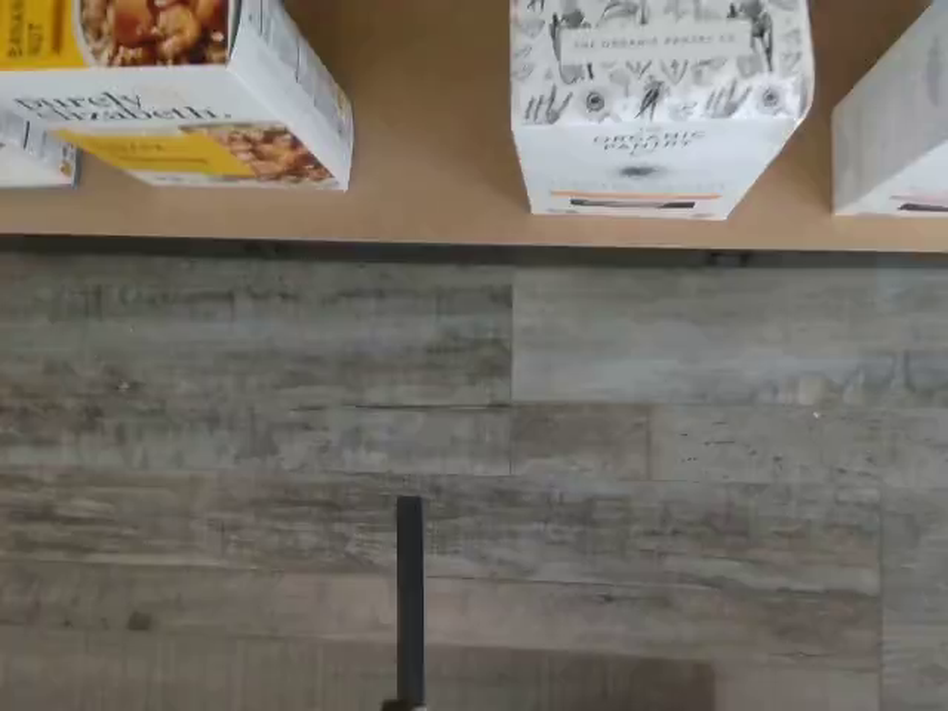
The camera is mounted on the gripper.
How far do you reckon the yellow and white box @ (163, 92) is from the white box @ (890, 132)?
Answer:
13.6 inches
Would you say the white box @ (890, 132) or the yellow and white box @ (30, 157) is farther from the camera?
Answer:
The yellow and white box
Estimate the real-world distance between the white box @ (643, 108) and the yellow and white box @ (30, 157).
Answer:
14.9 inches
